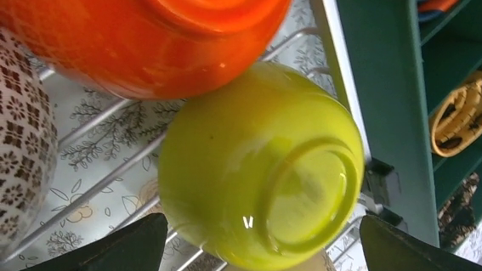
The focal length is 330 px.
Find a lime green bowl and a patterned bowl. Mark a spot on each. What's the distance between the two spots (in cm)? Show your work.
Lime green bowl: pixel (261, 165), depth ≈ 13.3 cm
Patterned bowl: pixel (27, 120), depth ≈ 9.8 cm
Difference across the image ≈ 7.0 cm
Depth difference = 13.3 − 9.8 = 3.5 cm
Straight-line distance = √(difference across the image² + depth difference²) = √(7.0² + 3.5²) = 7.8 cm
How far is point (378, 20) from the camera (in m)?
0.179
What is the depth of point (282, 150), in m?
0.135
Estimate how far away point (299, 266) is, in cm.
20.8
